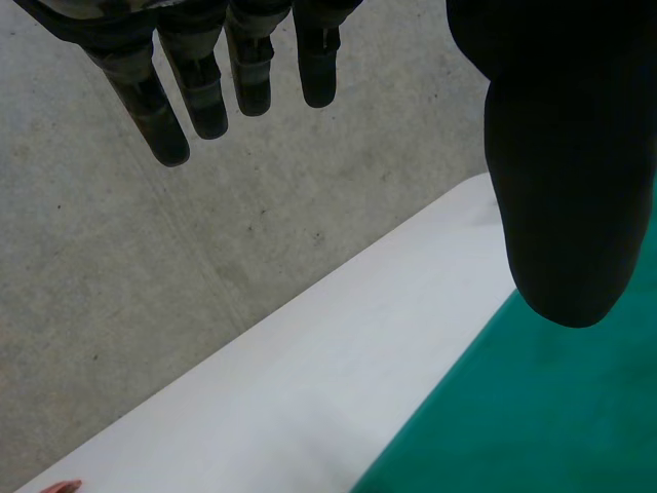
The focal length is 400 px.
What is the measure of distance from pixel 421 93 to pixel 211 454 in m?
0.82

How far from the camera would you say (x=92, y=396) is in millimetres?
602

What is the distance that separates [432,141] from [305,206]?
366 mm

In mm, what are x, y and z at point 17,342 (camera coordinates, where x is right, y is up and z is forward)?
(-435, -130, 558)

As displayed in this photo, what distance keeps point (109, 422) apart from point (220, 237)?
1.091ft

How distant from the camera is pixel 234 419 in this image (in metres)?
0.45

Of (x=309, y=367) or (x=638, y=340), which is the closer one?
(x=638, y=340)

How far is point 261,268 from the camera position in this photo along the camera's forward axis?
0.73 metres

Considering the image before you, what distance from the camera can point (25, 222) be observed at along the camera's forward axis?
56.1cm

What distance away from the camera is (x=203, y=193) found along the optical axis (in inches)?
26.78

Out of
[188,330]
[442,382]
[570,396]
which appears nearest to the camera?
[570,396]

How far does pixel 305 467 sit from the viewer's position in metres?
0.33

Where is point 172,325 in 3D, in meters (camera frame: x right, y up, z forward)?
(-0.256, -0.123, 0.658)

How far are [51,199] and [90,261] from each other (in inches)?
4.02

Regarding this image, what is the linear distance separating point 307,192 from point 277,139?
0.11 meters

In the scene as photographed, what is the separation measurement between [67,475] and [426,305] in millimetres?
518

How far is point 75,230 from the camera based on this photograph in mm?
591

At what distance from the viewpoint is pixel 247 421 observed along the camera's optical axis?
433 millimetres

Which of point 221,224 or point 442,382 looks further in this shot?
point 221,224

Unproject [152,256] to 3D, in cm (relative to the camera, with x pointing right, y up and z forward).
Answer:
(-28.3, -1.0, 64.2)

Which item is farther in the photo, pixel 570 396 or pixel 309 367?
pixel 309 367

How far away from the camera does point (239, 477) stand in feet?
1.17

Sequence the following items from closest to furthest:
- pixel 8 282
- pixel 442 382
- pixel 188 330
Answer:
pixel 442 382
pixel 8 282
pixel 188 330
